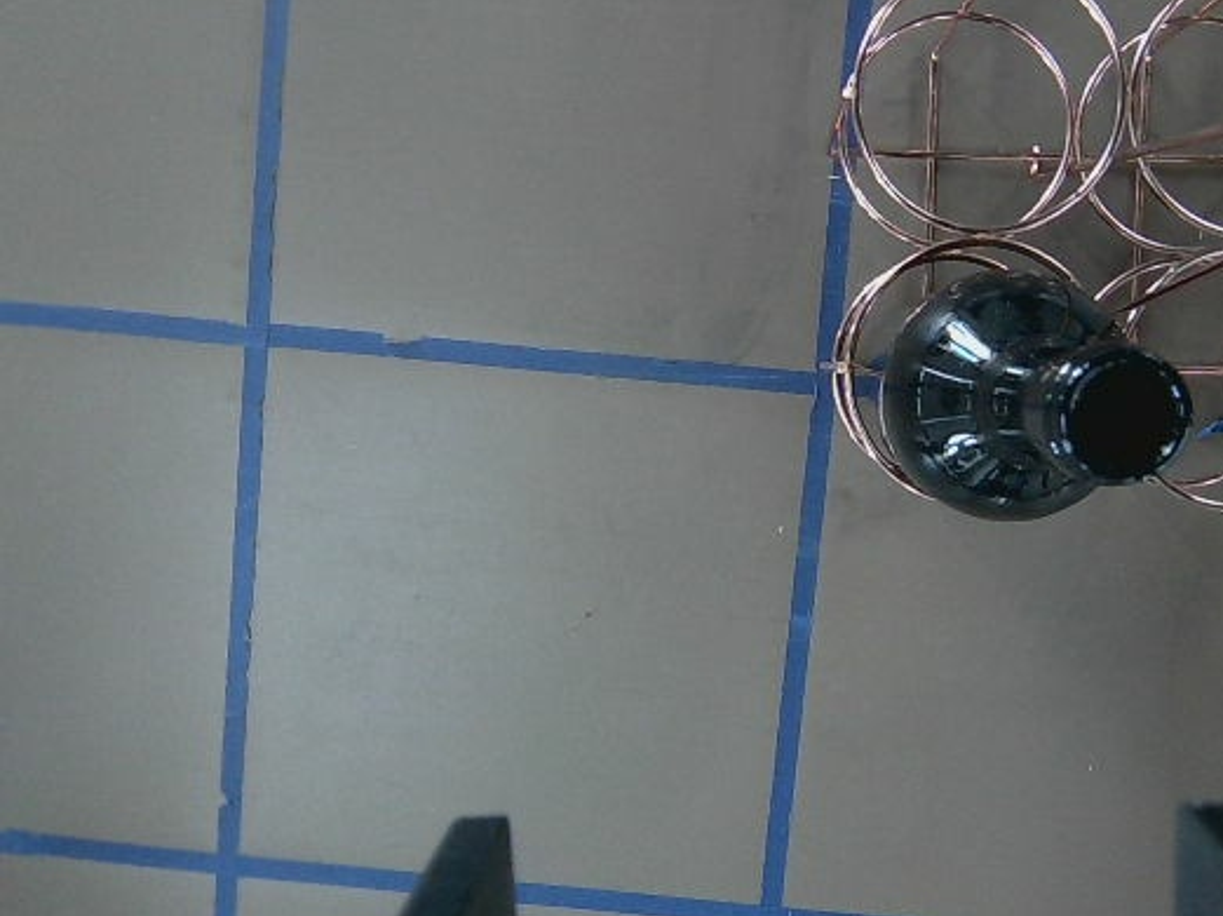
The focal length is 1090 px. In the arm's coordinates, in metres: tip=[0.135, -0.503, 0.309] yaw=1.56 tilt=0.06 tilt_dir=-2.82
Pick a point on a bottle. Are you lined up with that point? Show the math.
Bottle: at (1036, 414)
Where the gripper would land: (802, 543)
Gap right in the picture ≈ 0.046 m
Gap up in the picture ≈ 0.060 m
Picture right, in the arm's axes = (cos(yaw), sin(yaw)) = (cos(1.56), sin(1.56)) = (0.011, 1.000)
Picture up, in the arm's axes = (-sin(yaw), cos(yaw)) = (-1.000, 0.011)
Move = gap right · picture right + gap up · picture up = 0.046 · (0.011, 1.000) + 0.060 · (-1.000, 0.011) = (-0.059, 0.047) m
New position = tip + move = (0.135, -0.503) + (-0.059, 0.047) = (0.076, -0.456) m
Distance to move = √((-0.059)² + 0.047²) = 0.075 m
Lined up (within 0.02 m)? 0.075 ≥ 0.02, so no
